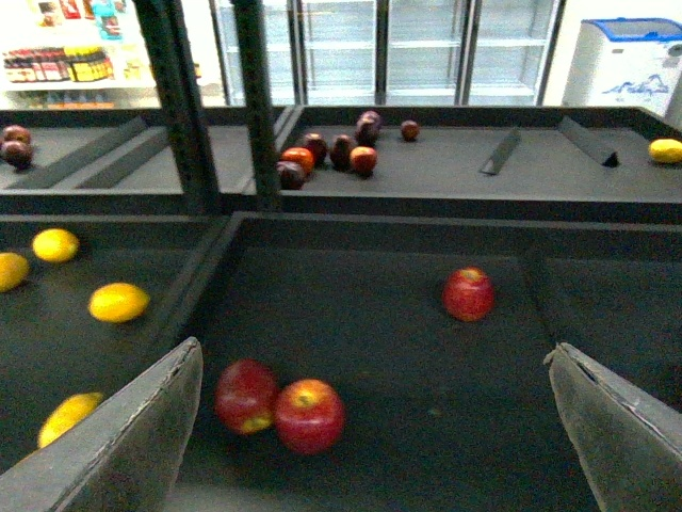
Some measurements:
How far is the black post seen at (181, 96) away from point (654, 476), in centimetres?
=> about 83.6 centimetres
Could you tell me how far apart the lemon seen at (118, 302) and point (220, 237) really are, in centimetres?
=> about 22.0 centimetres
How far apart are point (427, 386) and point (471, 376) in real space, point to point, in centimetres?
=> about 6.9 centimetres
